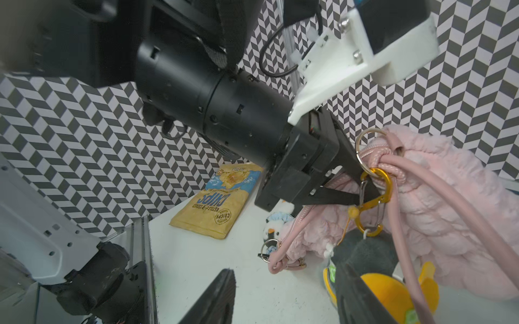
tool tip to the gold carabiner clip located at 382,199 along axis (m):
0.060
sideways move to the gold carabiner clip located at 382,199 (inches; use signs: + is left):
-3.5
